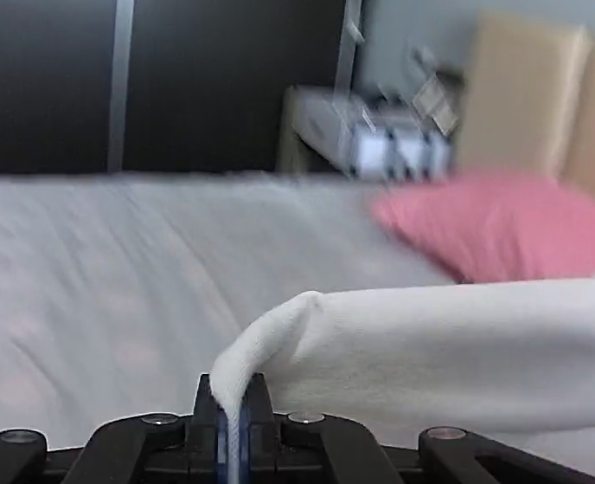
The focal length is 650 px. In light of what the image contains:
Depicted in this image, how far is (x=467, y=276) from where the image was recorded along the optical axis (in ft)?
3.914

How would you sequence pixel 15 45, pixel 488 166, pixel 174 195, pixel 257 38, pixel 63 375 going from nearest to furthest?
pixel 63 375 < pixel 174 195 < pixel 488 166 < pixel 15 45 < pixel 257 38

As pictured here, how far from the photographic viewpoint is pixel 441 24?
80.94 inches

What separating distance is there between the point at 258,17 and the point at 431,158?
2.907 ft

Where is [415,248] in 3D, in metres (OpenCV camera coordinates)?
(0.252, 0.015, 1.372)

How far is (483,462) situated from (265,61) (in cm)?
241.0

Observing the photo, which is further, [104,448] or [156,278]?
[156,278]

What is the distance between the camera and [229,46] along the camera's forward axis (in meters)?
2.321

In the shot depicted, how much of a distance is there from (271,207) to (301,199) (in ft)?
0.309

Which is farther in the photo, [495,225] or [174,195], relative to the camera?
[174,195]

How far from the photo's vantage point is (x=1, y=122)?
83.60 inches

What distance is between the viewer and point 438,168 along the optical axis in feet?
6.337

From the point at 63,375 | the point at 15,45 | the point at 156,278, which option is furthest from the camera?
the point at 15,45

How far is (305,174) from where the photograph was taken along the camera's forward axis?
223.3cm

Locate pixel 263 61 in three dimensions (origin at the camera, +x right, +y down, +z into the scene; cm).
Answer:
(-12.3, -68.1, 238.6)

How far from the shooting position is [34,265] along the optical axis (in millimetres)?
1040

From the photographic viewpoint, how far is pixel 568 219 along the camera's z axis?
3.705 ft

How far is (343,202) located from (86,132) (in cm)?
114.3

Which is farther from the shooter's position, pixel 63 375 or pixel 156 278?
pixel 156 278

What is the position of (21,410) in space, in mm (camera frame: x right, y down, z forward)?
(-326, 203, 706)

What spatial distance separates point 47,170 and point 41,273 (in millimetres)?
1357

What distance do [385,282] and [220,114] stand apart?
4.595ft

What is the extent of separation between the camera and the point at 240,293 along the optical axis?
1078mm
